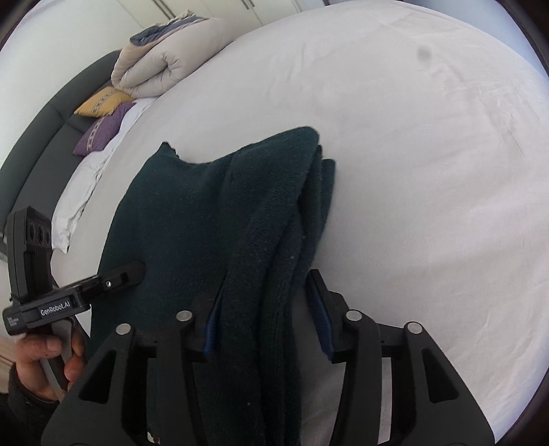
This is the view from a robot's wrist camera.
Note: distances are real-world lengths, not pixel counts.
[INFO] Distance (the spot at pixel (295,377), the spot at pixel (299,262)): 58 millimeters
[INFO] viewer distance to the spot at pixel (188,329): 68 millimeters
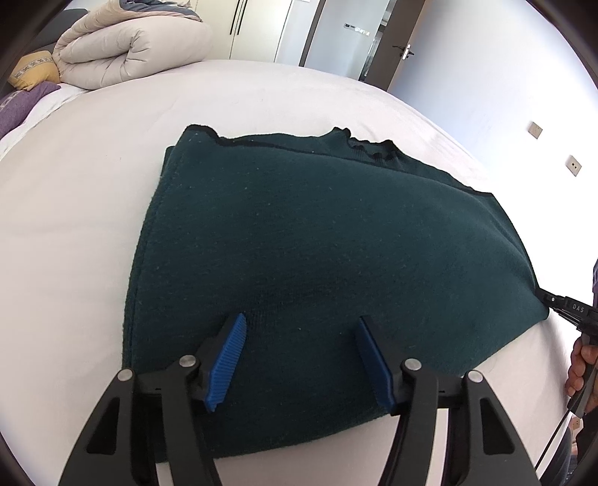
[INFO] Distance (the spot at pixel (292,92), the spot at pixel (372,92)): 565 millimeters
[INFO] viewer distance to the spot at pixel (353,200): 164 millimeters
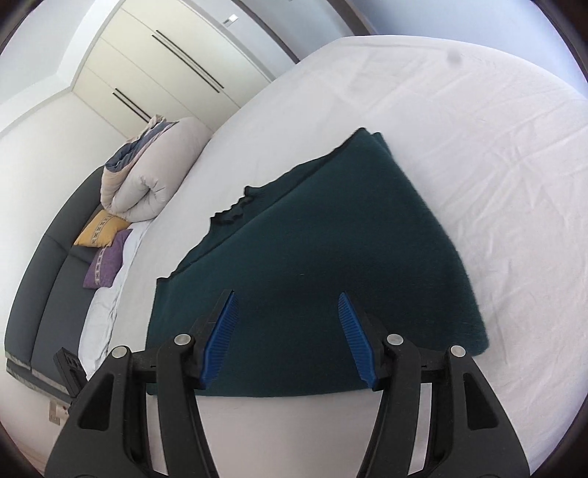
[INFO] Distance (the spot at pixel (427,380), the spot at pixel (288,357)): 122 millimeters
[INFO] viewer distance to the spot at pixel (109,139): 1767 millimeters
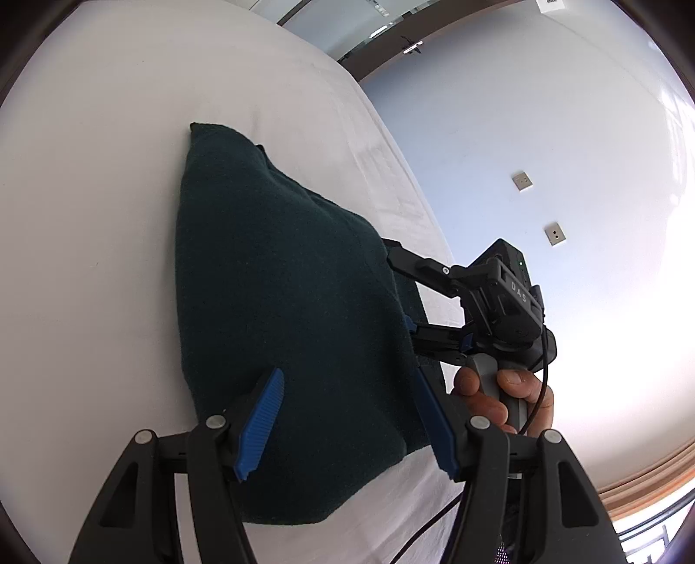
[INFO] Distance (the spot at pixel (306,122), the spot at pixel (360,134)): 202 millimeters
[INFO] viewer distance to the spot at pixel (427,513): 222 millimeters
